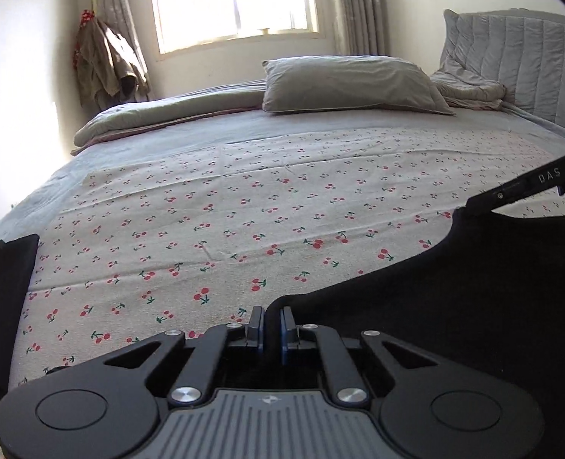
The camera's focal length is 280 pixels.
Answer this for the image: the grey rectangular pillow seen at (x=347, y=84) closer to the camera than point (x=368, y=245)? no
How far does the wide bed seen at (x=240, y=122) sit from the cream cherry-printed cotton sheet seen at (x=240, y=216)? Roughly 571 mm.
Distance from camera to point (x=115, y=188): does it exceed 720 mm? no
Tell me the distance from the viewpoint to the wide bed seen at (x=240, y=122). About 791 mm from the camera.
distance camera point (x=452, y=281) The camera is 183 mm from point (x=452, y=281).
What is the true 3D distance from point (x=115, y=188) to point (x=103, y=413)? About 469 mm apart.
Could you estimate how far the cream cherry-printed cotton sheet seen at (x=240, y=216) is from the camera? Its depth is about 315 mm.
